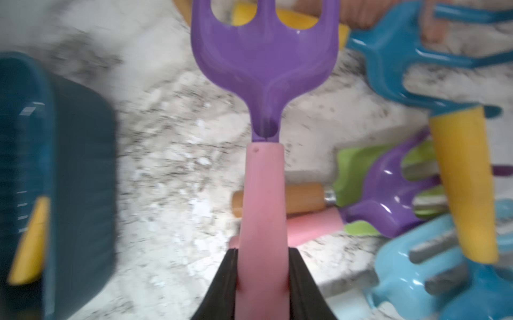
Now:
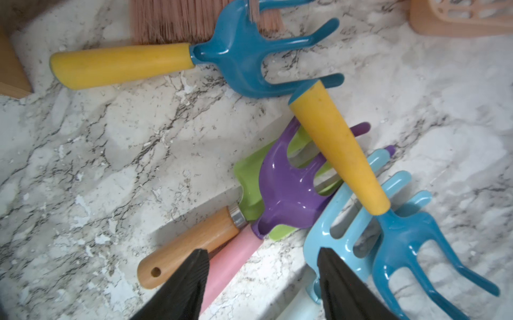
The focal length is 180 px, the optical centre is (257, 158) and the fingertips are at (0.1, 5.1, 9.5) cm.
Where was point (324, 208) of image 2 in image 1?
[410, 229]
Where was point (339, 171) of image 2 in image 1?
[454, 202]
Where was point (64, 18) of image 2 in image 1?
out of view
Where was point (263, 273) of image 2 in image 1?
[322, 256]
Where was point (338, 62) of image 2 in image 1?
[490, 96]
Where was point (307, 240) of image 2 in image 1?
[382, 250]
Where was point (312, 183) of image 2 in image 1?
[410, 201]
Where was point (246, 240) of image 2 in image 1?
[330, 218]
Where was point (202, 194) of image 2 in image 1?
[297, 163]
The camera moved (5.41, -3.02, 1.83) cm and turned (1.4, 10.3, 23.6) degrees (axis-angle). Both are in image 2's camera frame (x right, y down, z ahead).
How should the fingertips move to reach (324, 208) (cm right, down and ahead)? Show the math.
Same point in image 1: (410, 229)
Lens distortion: small
Without the rotation = (410, 229) rotated by (-1.4, -10.3, -23.6) degrees = (376, 171)
Parallax in x = 376 - 324 = 52 px
Pixels from centre = 376 - 257 = 119 px
Depth = (focal length · move right - pixels from centre · move ahead) / parallax = (180 · 5.41 - 119 · 1.83) / 52 = (973.8 - 217.77) / 52 = 756.03 / 52 = 14.5 cm
Right of the camera ≈ 5.4 cm
Down from the camera ≈ 3.7 cm
From the fingertips = (right, down, depth) - fingertips = (5.4, 3.7, 14.5) - (0.1, 5.1, 9.5) = (5.3, -1.4, 5.0) cm
Between the fingers? no
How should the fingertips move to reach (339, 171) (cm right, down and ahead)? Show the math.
Same point in image 1: (454, 202)
Lens distortion: small
Without the rotation = (454, 202) rotated by (-1.4, -10.3, -23.6) degrees = (396, 135)
Parallax in x = 396 - 339 = 57 px
Pixels from centre = 396 - 257 = 139 px
Depth = (focal length · move right - pixels from centre · move ahead) / parallax = (180 · 5.41 - 139 · 1.83) / 57 = (973.8 - 254.37) / 57 = 719.43 / 57 = 12.6 cm
Right of the camera = (x - centre x) · depth / focal length = (339 - 257) · 12.6 / 180 = 5.7 cm
Down from the camera = (y - centre y) · depth / focal length = (171 - 158) · 12.6 / 180 = 0.9 cm
From the fingertips = (right, down, depth) - fingertips = (5.7, 0.9, 12.6) - (0.1, 5.1, 9.5) = (5.6, -4.2, 3.1) cm
Between the fingers? no
